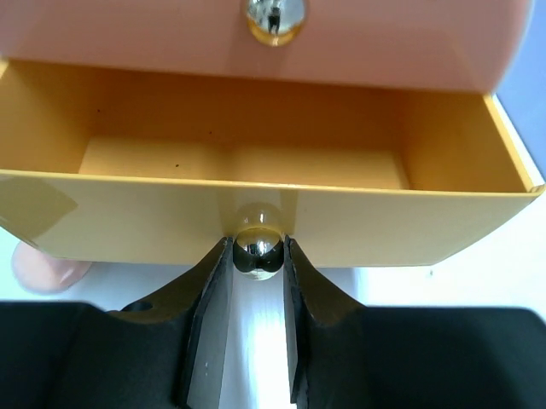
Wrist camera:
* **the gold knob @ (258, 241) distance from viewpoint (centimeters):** 13.9
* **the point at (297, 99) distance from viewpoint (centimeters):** 24.7
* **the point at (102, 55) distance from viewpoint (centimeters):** 13.5
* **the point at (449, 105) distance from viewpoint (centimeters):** 19.1
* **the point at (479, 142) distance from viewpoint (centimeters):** 16.7
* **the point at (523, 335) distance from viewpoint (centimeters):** 3.2
